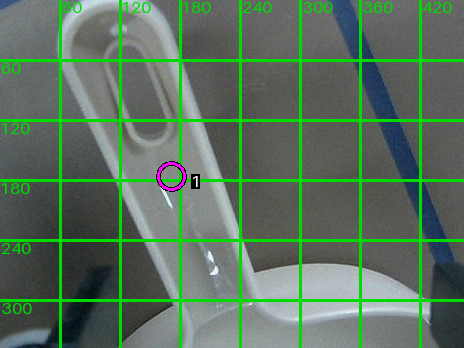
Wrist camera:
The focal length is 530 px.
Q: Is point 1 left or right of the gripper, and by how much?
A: 0.04 metres to the left.
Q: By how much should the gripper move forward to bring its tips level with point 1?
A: 0.09 metres.
